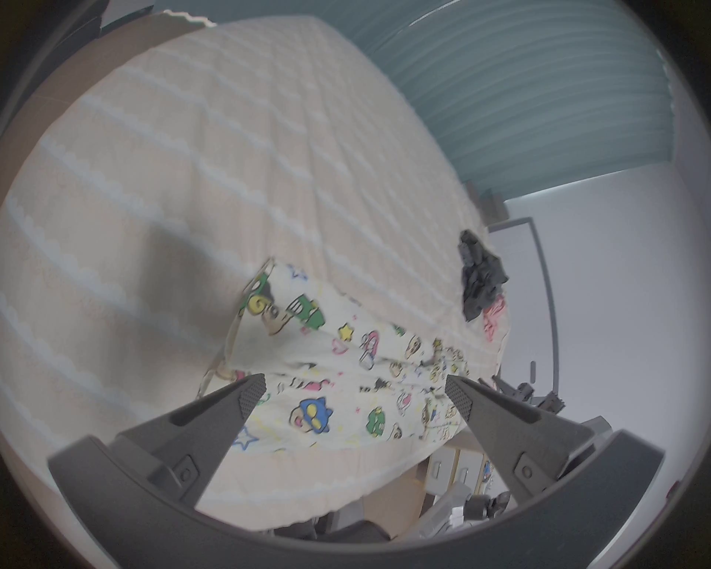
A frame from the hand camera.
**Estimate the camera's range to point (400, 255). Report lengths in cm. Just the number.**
38.0

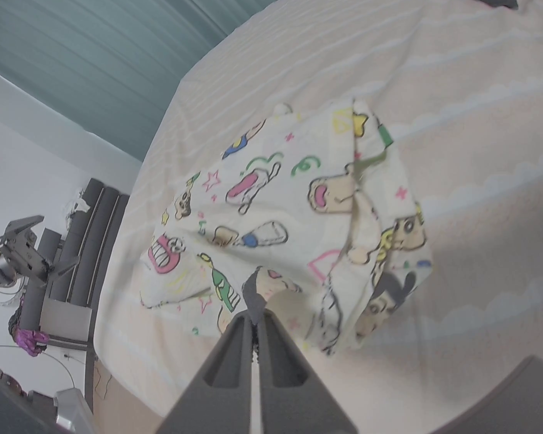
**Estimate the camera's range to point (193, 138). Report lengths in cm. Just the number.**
41.3

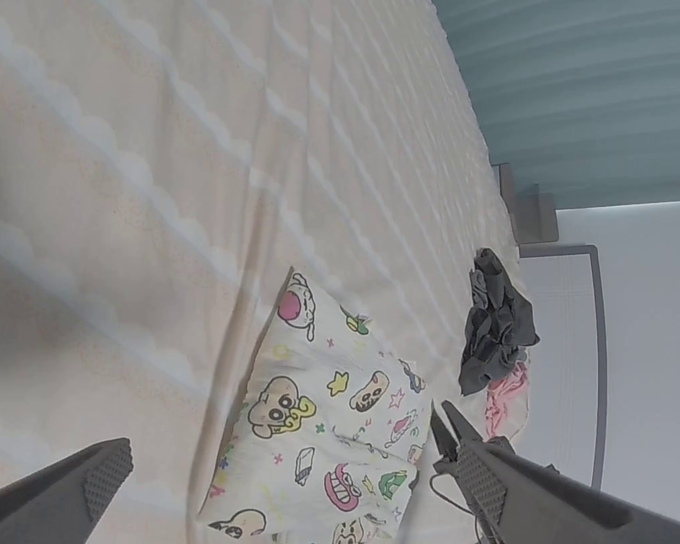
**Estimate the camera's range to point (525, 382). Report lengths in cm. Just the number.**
104.7

